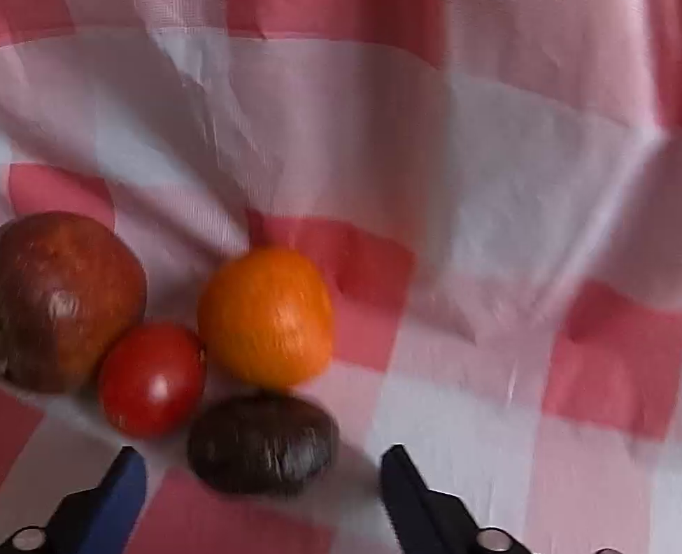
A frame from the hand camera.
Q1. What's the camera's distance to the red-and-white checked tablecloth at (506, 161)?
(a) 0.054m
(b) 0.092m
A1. b

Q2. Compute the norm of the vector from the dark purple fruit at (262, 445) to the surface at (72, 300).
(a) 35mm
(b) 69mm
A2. b

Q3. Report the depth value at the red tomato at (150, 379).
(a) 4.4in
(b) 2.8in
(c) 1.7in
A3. a

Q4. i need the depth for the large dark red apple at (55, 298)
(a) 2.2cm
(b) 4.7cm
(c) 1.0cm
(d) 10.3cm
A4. d

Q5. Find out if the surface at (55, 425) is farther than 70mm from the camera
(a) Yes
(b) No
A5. a

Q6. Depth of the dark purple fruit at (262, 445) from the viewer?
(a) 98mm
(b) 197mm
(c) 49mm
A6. a

